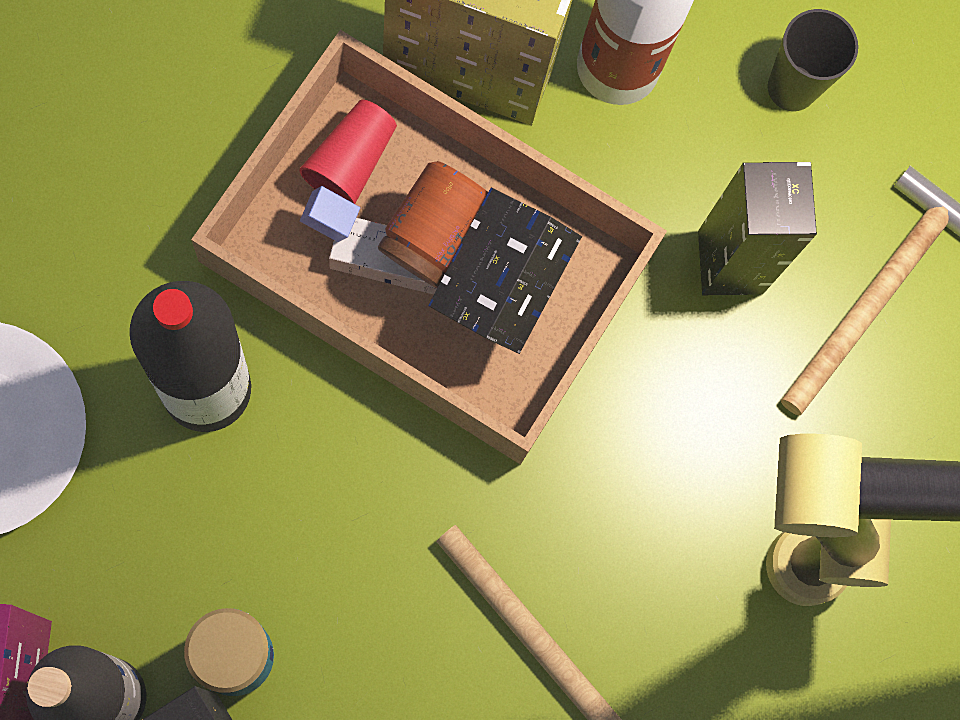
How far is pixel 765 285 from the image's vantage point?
5.472 feet

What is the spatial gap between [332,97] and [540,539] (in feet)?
1.638

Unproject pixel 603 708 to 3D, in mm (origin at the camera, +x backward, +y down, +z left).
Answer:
(-1574, 328, -116)

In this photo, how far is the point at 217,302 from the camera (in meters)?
1.409

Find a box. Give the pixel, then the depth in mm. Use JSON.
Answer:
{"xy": [757, 228], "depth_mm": 1498}

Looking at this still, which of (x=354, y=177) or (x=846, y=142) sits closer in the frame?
(x=354, y=177)

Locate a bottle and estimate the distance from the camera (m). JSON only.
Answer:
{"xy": [84, 687], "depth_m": 1.341}

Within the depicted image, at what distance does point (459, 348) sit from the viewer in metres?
1.664

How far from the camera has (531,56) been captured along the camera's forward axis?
156.7 centimetres

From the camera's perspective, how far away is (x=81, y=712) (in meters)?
1.349

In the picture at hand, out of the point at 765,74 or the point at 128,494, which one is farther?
the point at 765,74

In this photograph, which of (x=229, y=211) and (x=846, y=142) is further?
(x=846, y=142)

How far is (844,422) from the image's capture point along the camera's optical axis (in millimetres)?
1678

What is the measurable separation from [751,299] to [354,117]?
1.448ft

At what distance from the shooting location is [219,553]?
5.266 ft

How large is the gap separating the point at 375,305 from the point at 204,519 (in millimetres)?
270

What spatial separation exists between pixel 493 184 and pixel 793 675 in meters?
0.572

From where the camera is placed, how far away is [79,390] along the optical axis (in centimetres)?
160.6

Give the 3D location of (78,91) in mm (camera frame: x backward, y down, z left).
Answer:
(-1700, -273, 409)
